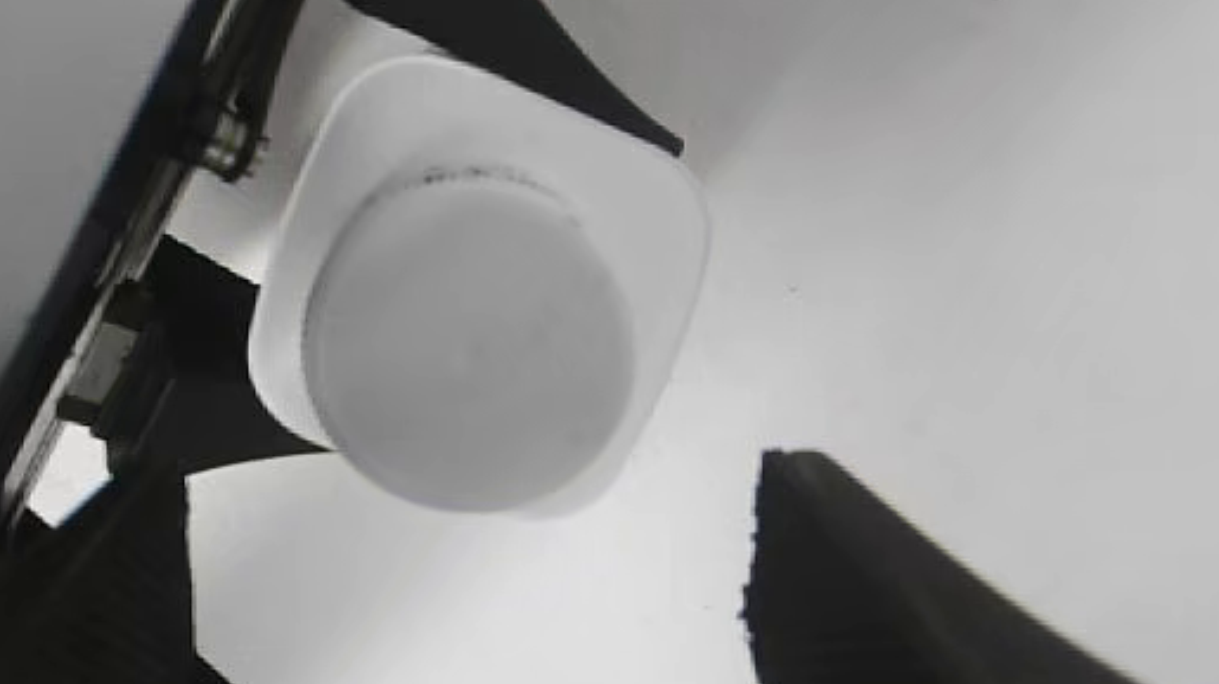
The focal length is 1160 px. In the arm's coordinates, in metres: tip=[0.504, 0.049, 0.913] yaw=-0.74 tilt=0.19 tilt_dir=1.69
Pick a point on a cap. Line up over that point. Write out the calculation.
Cap: pixel (467, 342)
Going straight down, the gripper lands at: (497, 450)
Offset right in the picture: about -0.004 m
Offset up in the picture: about 0.013 m
Picture right, in the arm's axes = (cos(yaw), sin(yaw)) = (cos(-0.74), sin(-0.74)) = (0.738, -0.674)
Picture up, in the arm's axes = (-sin(yaw), cos(yaw)) = (0.674, 0.738)
Move = offset right * picture right + offset up * picture up = -0.004 * (0.738, -0.674) + 0.013 * (0.674, 0.738) = (0.006, 0.012) m
Target = tip + move = (0.504, 0.049) + (0.006, 0.012) = (0.510, 0.061) m
Length of the move = sqrt(0.006^2 + 0.012^2) = 0.013 m
Lined up before the move (within 0.02 m)? 0.013 < 0.02, so yes
